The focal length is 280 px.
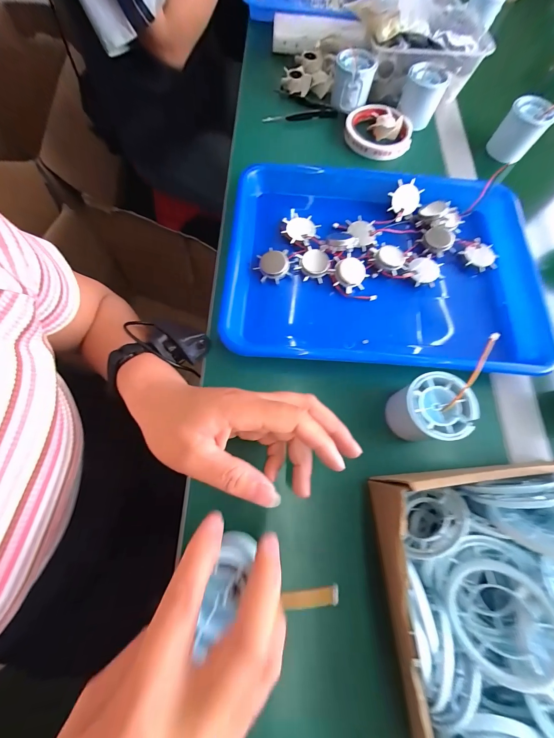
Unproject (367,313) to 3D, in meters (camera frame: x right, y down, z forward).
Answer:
(0.099, -0.061, 0.303)

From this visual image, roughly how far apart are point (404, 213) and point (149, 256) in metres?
0.685

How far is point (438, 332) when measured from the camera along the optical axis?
12.58 inches

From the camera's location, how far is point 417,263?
0.314 metres

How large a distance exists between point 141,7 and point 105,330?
0.495 meters

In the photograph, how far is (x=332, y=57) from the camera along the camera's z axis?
0.408 meters

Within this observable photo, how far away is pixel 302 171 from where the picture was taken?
1.091 ft

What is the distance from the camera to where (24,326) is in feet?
0.656

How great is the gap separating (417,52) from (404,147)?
118 mm

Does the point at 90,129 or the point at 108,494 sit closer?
the point at 108,494

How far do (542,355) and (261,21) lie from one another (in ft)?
2.282

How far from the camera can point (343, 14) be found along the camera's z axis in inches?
17.19

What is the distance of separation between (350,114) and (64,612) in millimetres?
717

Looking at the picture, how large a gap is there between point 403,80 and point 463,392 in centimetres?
45.9

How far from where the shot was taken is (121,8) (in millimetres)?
411

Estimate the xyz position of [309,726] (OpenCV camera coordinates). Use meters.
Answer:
(0.024, 0.260, 0.202)

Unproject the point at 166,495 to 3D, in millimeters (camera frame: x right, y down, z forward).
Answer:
(-135, 154, 338)

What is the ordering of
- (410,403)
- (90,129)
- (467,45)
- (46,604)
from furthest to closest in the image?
(90,129)
(467,45)
(46,604)
(410,403)

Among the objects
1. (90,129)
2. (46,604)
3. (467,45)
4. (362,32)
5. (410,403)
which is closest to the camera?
(410,403)

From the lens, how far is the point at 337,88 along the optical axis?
0.393 meters

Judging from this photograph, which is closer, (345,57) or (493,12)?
(345,57)

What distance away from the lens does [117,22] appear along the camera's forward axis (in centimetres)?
41.2

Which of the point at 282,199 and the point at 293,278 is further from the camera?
the point at 282,199
